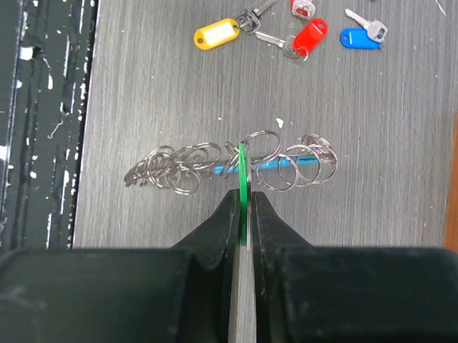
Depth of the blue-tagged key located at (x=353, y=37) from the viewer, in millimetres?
~342 mm
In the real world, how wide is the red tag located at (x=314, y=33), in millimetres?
~21 mm
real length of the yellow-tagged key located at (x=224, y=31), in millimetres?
~47 mm
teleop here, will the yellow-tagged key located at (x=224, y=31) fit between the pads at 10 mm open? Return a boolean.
false
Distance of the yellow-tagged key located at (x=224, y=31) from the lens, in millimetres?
~318 mm
